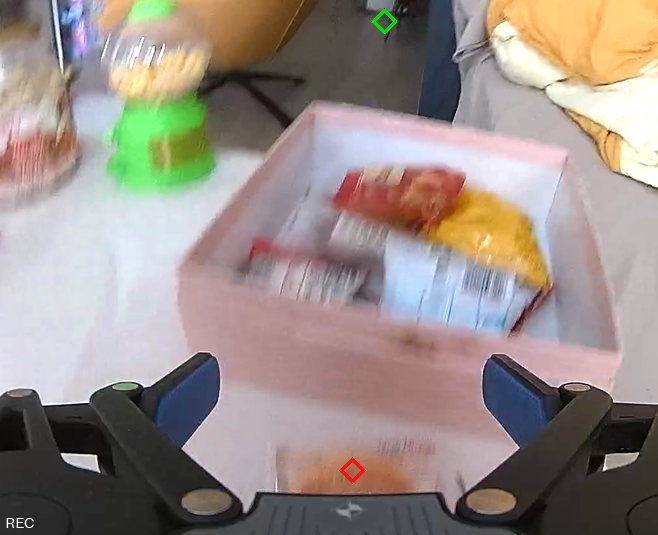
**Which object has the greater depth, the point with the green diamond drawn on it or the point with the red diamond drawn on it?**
the point with the green diamond drawn on it

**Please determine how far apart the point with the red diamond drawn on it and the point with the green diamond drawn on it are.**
132.2 in

